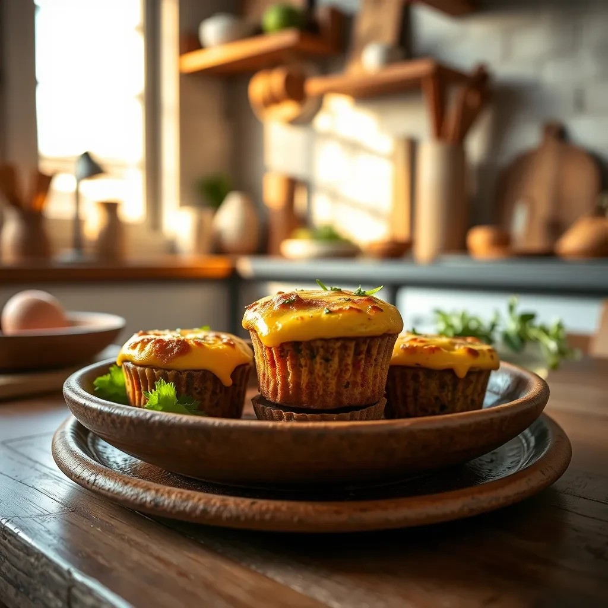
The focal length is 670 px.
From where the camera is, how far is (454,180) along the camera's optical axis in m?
2.86

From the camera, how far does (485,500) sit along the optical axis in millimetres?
448

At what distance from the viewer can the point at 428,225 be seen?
2.91 m

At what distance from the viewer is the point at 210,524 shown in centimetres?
44

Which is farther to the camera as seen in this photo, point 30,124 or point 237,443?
point 30,124

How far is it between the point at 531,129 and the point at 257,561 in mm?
2783

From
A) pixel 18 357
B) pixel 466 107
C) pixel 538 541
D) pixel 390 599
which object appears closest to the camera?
pixel 390 599

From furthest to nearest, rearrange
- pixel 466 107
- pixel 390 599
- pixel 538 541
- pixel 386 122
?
1. pixel 386 122
2. pixel 466 107
3. pixel 538 541
4. pixel 390 599

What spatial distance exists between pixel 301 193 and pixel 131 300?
124 centimetres

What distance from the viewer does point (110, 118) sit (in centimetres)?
367

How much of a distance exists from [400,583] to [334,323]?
10.6 inches

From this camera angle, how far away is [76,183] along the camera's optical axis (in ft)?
9.64

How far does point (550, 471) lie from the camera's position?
0.50 m

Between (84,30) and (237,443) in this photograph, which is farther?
(84,30)

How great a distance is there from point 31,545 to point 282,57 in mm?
3393

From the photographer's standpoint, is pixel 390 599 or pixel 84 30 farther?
pixel 84 30

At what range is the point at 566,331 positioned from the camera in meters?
1.91

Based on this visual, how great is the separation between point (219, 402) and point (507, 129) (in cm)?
259

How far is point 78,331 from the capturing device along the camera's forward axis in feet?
3.37

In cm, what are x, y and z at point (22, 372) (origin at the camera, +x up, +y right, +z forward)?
(-11, -44, 104)

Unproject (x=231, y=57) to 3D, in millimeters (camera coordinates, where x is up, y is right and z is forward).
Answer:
(1300, -383, 3520)

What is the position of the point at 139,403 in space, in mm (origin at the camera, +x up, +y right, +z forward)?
(-97, -161, 654)

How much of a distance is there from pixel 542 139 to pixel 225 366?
2.49 metres
